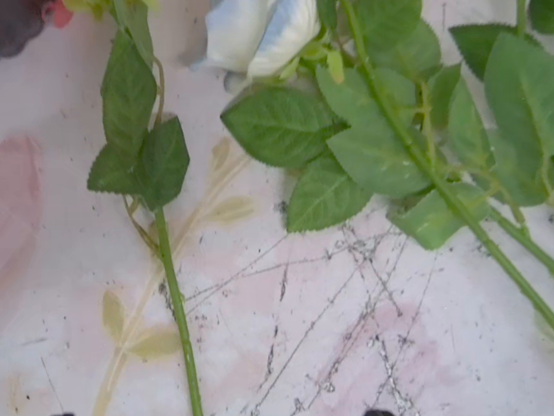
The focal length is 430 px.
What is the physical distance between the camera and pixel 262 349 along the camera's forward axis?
237 mm

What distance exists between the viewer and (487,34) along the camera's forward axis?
268 millimetres

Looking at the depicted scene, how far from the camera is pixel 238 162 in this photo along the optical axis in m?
0.246

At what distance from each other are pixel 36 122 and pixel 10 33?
4.7 cm

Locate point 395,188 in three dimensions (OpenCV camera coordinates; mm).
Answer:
(59, -10, 234)

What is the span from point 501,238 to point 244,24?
0.175m

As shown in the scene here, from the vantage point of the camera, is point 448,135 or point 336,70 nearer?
point 336,70

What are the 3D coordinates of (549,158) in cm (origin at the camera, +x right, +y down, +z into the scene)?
(13.6, -2.4, 24.2)

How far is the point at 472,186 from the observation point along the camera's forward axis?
235 millimetres

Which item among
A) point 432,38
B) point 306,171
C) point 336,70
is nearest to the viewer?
point 336,70

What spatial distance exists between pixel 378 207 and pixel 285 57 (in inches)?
3.66

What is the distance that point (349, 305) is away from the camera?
0.245 m

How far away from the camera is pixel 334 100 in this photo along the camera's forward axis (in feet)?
0.768

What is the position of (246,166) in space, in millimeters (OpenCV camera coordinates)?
(-19, -22, 247)

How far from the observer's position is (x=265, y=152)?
0.790 feet

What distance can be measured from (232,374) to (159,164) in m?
0.112

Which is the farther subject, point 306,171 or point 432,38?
point 432,38

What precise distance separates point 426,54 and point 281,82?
0.265 ft

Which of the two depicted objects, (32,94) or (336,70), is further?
(32,94)

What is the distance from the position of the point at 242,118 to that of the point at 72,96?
0.100 m

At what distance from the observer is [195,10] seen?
25.3 centimetres

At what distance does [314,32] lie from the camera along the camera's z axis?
0.739ft

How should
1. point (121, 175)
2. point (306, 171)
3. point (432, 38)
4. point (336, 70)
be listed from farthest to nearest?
point (432, 38), point (306, 171), point (336, 70), point (121, 175)
